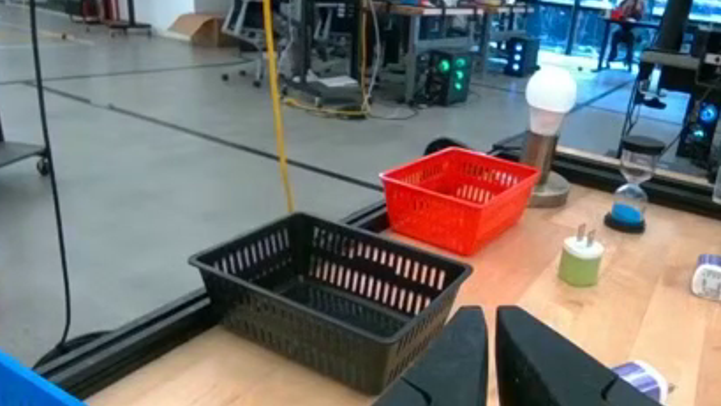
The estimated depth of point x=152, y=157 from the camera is 3.14 meters.
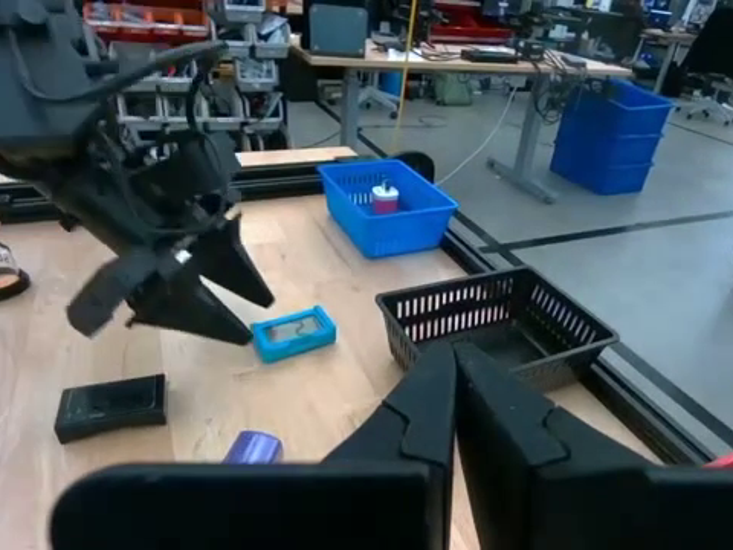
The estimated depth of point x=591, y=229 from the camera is 2.54 meters.
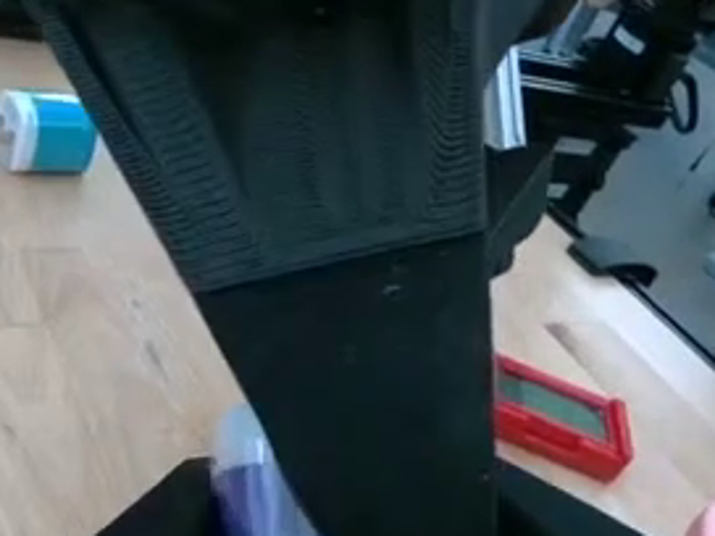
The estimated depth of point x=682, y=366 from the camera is 0.43 meters.
